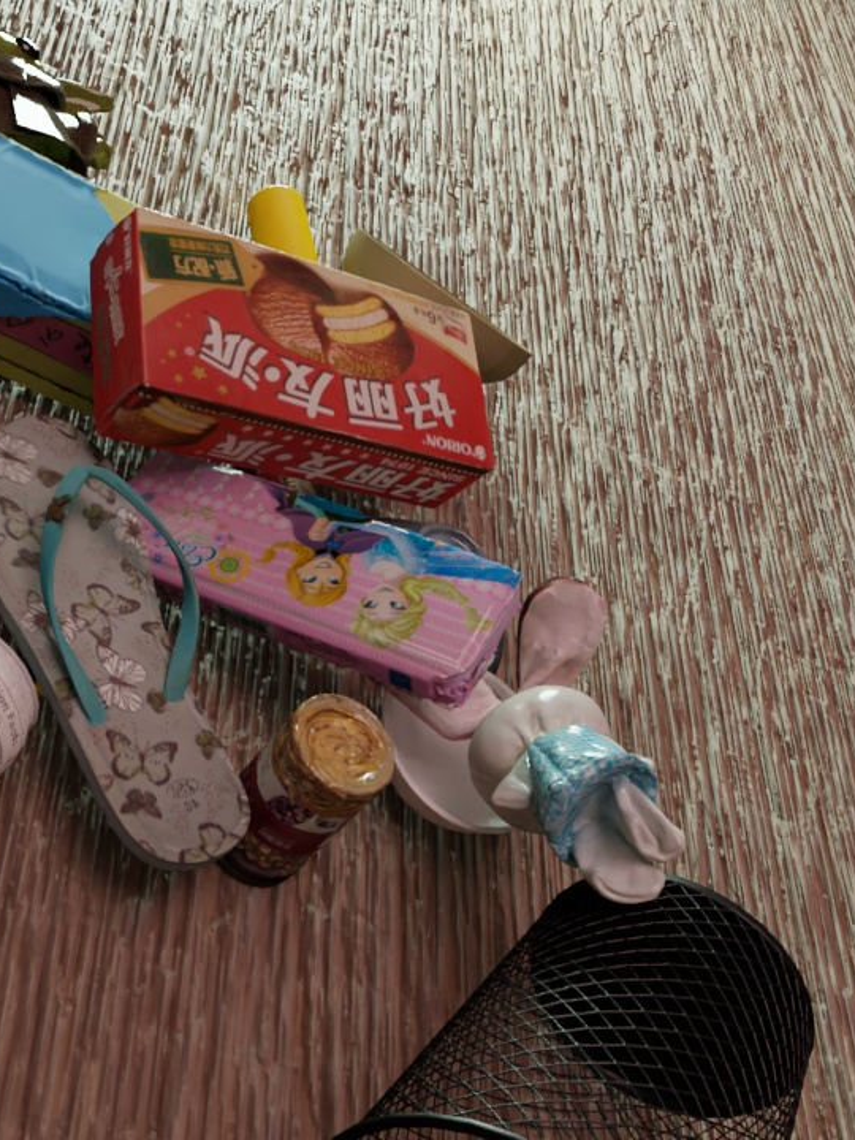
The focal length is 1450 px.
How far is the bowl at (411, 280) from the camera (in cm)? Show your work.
Edge pixels: (347, 241), (515, 373)
Actual span: about 15.0 cm
Span in the image = sqrt((515 - 347)^2 + (373 - 241)^2) = 214 px
Depth = focal length * actual span / span in the image = 1450 * 15.0 / 214 = 101.6 cm
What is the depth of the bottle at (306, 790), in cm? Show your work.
Edge pixels: (220, 866), (374, 713)
Actual span: about 10.8 cm
Span in the image = sqrt((374 - 220)^2 + (866 - 713)^2) = 217 px
Depth = focal length * actual span / span in the image = 1450 * 10.8 / 217 = 72.2 cm
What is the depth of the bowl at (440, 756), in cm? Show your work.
Edge pixels: (487, 672), (487, 834)
Actual span: about 9.2 cm
Span in the image = 834 - 672 = 162 px
Depth = focal length * actual span / span in the image = 1450 * 9.2 / 162 = 82.3 cm
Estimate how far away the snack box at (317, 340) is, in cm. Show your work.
Edge pixels: (90, 320), (488, 419)
Actual span: about 23.5 cm
Span in the image = sqrt((488 - 90)^2 + (419 - 320)^2) = 410 px
Depth = focal length * actual span / span in the image = 1450 * 23.5 / 410 = 83.1 cm
